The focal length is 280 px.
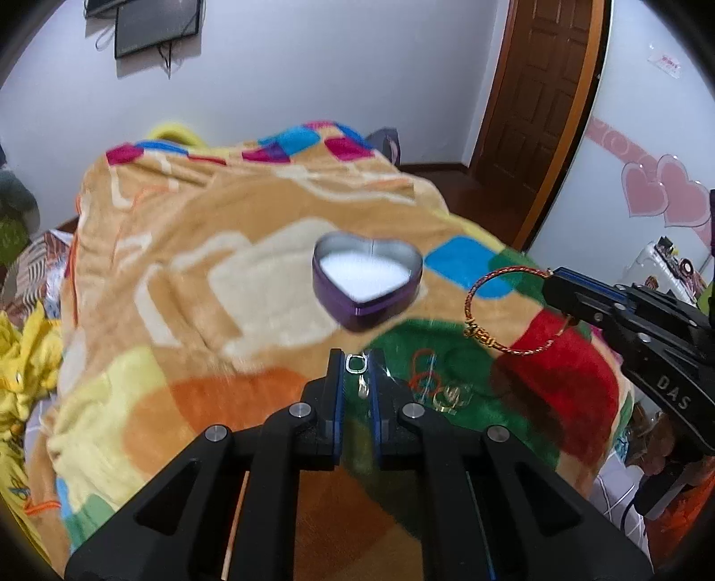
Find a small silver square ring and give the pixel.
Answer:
(355,363)

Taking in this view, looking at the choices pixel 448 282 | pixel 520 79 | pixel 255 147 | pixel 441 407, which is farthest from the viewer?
pixel 520 79

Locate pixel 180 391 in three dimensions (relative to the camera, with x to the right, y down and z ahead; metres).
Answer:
(-0.112, 0.065, 0.138)

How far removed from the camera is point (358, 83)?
1214 mm

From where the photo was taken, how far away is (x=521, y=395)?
0.181m

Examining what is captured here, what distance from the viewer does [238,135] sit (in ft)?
3.730

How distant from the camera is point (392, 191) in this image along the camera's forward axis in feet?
1.641

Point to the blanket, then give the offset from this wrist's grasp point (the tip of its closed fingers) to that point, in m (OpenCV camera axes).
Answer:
(188, 286), offset (-0.162, -0.036, 0.097)

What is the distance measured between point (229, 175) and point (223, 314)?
296 millimetres

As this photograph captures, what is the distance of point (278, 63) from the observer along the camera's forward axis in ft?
3.108

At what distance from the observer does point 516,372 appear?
19.6cm

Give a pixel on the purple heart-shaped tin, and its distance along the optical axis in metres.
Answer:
(368, 282), 0.240 metres

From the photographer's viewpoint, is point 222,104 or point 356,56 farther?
point 356,56

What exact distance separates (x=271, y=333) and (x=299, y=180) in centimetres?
24.5

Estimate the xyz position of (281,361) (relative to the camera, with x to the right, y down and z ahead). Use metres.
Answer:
(-0.056, 0.054, 0.191)

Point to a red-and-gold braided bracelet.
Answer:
(505,309)

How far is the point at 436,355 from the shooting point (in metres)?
0.207

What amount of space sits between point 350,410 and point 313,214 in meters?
0.230

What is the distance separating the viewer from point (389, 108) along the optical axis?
4.637 feet

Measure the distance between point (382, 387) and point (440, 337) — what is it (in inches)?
5.39
